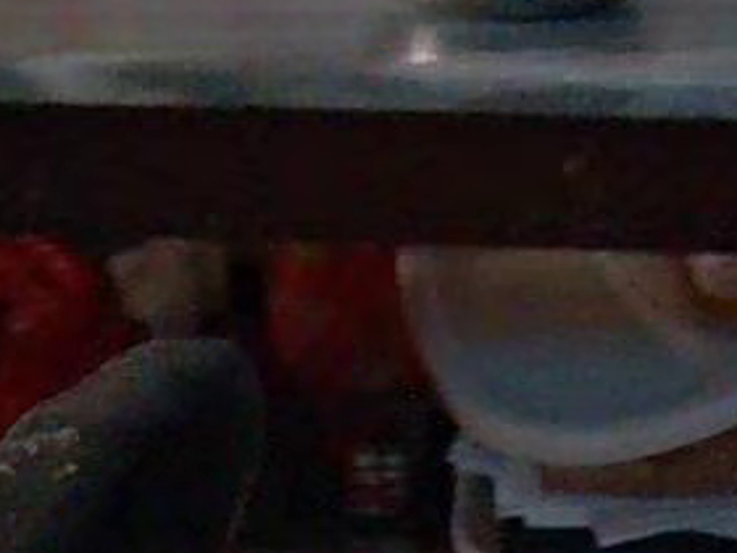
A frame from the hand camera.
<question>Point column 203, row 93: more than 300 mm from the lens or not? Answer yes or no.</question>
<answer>yes</answer>
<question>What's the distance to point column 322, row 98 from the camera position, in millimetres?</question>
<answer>approximately 441 mm</answer>
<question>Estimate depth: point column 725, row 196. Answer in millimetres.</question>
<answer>approximately 441 mm</answer>
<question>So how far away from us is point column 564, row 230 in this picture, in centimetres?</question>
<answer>approximately 46.1 cm</answer>
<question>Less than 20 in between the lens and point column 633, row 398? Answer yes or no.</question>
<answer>no</answer>
